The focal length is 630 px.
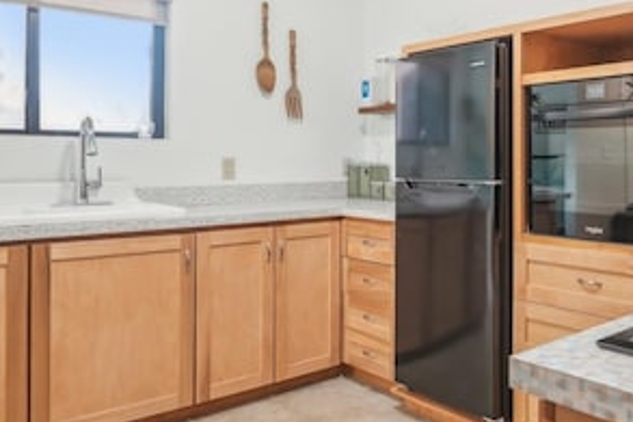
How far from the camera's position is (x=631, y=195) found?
1945mm

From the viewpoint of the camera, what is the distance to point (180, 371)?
9.58 ft

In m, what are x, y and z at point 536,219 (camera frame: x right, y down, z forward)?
(0.84, 0.04, 2.30)

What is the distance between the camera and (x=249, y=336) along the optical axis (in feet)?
10.1

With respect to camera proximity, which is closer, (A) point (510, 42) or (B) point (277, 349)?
(A) point (510, 42)

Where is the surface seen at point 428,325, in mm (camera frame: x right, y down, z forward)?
(497, 487, 2728)

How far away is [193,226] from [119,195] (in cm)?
60

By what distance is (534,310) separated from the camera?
2309mm

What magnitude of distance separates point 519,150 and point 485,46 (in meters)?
0.43

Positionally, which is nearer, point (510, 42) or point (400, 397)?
point (510, 42)

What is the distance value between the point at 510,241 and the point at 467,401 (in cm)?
67

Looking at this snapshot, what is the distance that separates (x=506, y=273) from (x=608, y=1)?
1318 mm

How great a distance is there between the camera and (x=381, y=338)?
10.1 feet

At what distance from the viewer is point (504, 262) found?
7.86 feet

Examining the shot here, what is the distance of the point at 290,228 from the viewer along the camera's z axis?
3.14m

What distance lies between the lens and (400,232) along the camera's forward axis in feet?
9.38

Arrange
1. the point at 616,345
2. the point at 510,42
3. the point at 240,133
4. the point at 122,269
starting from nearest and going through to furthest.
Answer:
the point at 616,345
the point at 510,42
the point at 122,269
the point at 240,133

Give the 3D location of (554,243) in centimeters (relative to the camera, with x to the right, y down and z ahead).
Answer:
(88, 12, 222)

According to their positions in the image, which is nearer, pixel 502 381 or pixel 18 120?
pixel 502 381

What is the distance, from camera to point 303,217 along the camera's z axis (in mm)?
3160

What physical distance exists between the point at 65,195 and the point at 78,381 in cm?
90

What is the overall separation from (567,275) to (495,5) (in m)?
1.62

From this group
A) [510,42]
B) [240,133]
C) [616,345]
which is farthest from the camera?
[240,133]
